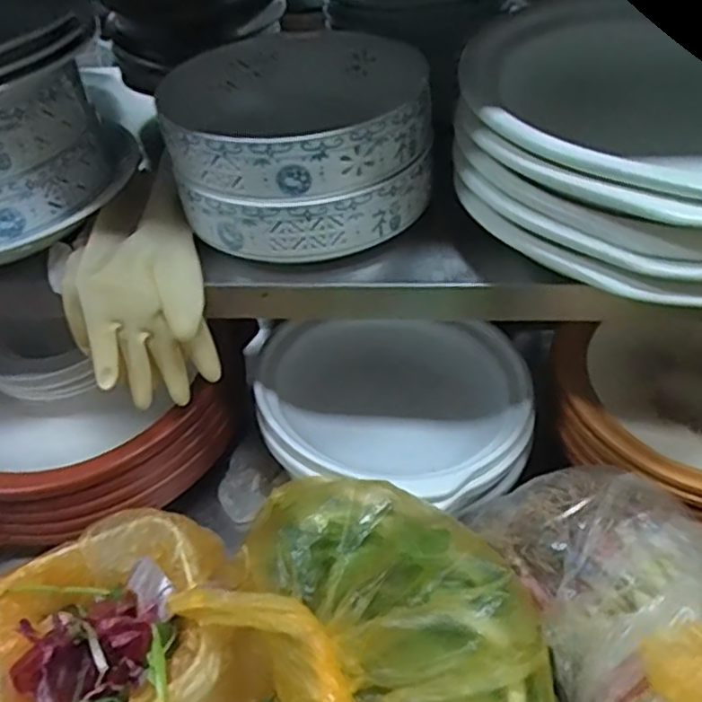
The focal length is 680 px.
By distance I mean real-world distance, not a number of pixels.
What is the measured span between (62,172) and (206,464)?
0.353m

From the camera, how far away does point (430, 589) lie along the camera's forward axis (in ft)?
1.748

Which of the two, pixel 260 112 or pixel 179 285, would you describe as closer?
pixel 179 285

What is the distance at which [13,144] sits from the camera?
0.598m

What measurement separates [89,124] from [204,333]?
0.251 metres

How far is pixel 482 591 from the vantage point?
1.761 feet

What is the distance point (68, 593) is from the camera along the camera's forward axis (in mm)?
627

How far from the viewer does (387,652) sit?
0.528 metres

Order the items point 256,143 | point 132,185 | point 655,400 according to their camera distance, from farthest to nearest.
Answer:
point 655,400
point 132,185
point 256,143

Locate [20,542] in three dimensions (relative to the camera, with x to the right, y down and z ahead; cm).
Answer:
(-37.2, 21.6, 76.0)

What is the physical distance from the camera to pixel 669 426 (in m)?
0.768

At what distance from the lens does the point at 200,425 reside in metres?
0.752

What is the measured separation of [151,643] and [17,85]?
1.531ft

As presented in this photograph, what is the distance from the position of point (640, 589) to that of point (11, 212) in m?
0.634

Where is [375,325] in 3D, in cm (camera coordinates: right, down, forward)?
(3.2, -3.3, 87.1)

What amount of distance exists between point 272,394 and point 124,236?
22.7 cm

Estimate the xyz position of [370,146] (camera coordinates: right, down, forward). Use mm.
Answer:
(16, -171, 565)

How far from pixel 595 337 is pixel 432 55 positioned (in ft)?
1.255

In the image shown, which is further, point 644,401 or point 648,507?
point 644,401

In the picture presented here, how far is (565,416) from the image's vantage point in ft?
2.454

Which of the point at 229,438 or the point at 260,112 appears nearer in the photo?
the point at 260,112

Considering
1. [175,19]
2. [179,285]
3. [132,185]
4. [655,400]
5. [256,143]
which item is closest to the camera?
[256,143]

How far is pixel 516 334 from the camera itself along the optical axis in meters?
1.016
